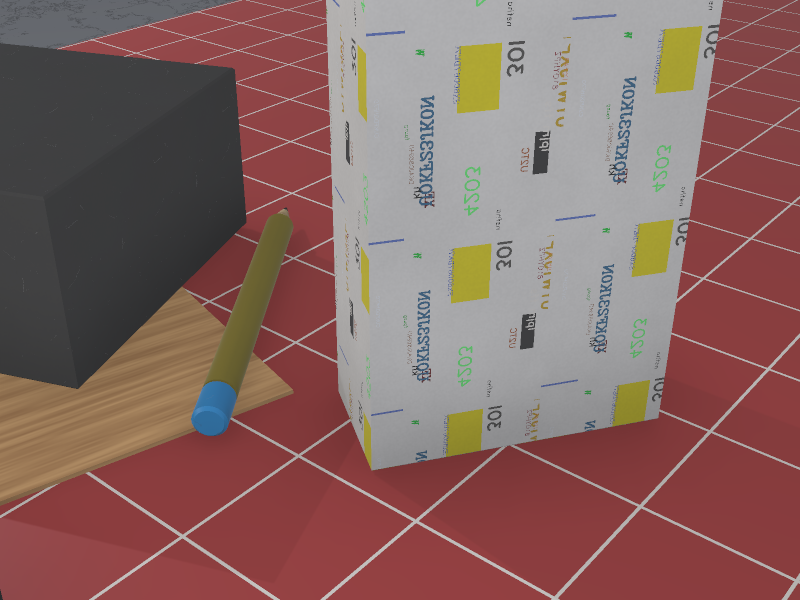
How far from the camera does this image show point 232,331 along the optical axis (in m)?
0.33

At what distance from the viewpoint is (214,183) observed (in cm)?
39.0

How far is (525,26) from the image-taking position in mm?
240

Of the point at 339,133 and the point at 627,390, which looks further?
the point at 627,390

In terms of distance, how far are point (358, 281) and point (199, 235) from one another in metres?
0.13

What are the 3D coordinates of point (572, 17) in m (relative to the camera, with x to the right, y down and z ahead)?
(0.040, -0.065, 0.242)

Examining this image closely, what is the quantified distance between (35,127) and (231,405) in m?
0.11

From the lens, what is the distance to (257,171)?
47.4 centimetres

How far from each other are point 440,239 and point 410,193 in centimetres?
1.6

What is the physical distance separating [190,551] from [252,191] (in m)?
0.22

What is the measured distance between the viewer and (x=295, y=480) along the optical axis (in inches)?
11.38

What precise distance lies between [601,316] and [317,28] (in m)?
0.44

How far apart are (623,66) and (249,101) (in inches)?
13.10

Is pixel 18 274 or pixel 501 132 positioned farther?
pixel 18 274

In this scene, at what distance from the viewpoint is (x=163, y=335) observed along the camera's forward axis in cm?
35.1

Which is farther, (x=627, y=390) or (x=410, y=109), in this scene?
(x=627, y=390)

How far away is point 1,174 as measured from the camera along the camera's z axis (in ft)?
1.00

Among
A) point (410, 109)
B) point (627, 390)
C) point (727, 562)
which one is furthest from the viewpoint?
point (627, 390)

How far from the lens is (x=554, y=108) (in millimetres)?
253

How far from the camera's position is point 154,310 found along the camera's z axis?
14.21 inches

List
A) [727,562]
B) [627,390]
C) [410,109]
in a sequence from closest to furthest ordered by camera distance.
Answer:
[410,109] → [727,562] → [627,390]

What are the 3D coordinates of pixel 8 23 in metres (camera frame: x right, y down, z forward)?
(-1.179, -0.832, 3.175)

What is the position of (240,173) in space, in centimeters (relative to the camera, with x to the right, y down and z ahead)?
(-6.2, -4.9, 41.1)
